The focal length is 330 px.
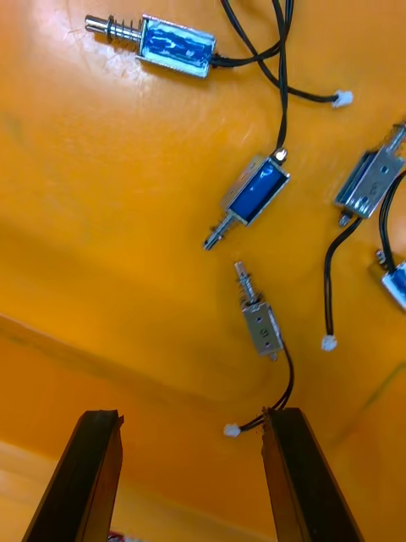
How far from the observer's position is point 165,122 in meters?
0.15

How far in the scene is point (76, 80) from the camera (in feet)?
0.48

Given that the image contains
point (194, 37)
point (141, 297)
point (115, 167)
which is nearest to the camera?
point (194, 37)

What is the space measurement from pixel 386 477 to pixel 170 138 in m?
0.21

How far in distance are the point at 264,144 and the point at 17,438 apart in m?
0.17

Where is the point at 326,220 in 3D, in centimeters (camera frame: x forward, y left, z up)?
(17.0, -6.8, 2.2)

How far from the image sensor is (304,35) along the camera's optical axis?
0.469 ft

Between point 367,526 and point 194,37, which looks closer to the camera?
point 194,37

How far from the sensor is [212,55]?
0.13 metres

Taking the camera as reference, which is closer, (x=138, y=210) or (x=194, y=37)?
(x=194, y=37)

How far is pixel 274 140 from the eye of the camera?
0.16 m

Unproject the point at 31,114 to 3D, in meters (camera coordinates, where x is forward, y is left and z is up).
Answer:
(0.152, 0.075, 0.068)

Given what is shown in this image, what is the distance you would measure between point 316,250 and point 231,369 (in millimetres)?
86

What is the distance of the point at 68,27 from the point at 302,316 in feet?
0.59

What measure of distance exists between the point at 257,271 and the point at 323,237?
38mm

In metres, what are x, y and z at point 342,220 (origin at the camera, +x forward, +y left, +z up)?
(0.165, -0.074, 0.021)

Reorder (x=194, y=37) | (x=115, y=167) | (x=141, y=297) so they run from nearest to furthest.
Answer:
(x=194, y=37)
(x=115, y=167)
(x=141, y=297)

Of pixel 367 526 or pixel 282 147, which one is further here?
pixel 367 526

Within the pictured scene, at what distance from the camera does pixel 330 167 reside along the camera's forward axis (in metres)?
0.16

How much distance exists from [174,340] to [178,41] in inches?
5.77

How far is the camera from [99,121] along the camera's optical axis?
15.3cm

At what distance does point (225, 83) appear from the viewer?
0.488 feet

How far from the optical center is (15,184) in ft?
0.53
